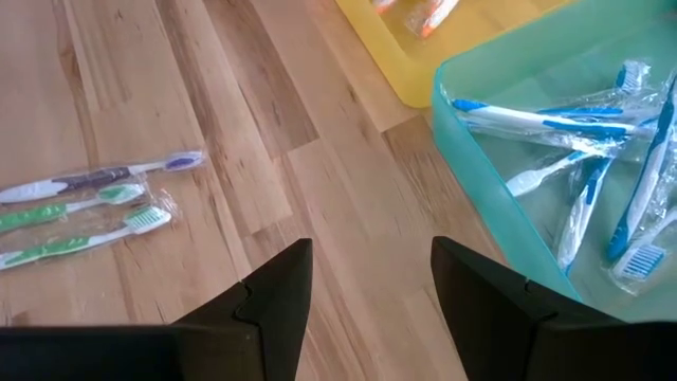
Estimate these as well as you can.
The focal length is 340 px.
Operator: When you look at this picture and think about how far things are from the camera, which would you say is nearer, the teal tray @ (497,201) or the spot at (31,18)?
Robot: teal tray @ (497,201)
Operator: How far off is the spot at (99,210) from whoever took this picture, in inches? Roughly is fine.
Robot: 11
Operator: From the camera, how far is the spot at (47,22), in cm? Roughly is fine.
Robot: 34
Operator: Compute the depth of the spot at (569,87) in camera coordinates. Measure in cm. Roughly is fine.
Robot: 27
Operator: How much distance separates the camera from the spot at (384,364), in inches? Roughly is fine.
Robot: 9
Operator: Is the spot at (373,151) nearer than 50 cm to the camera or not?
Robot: Yep
